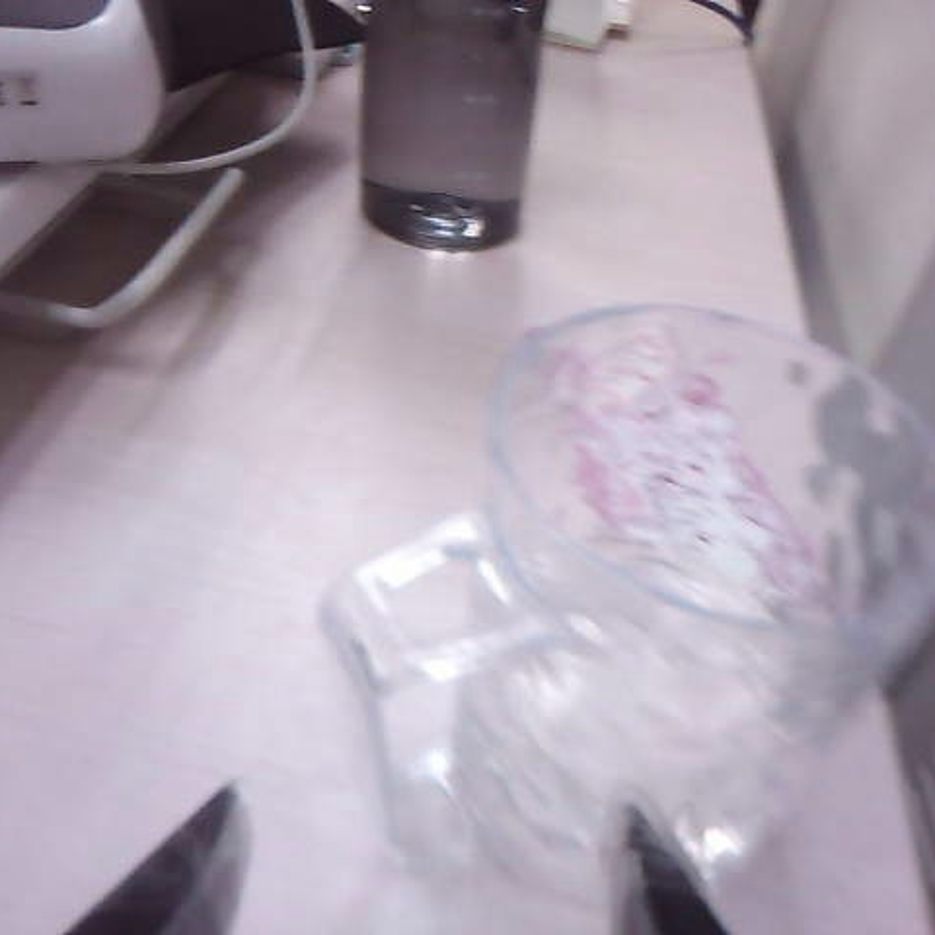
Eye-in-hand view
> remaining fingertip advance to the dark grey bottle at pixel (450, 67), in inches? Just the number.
11.2
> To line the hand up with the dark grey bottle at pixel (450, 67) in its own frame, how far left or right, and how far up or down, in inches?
0.6 left / 2.0 up
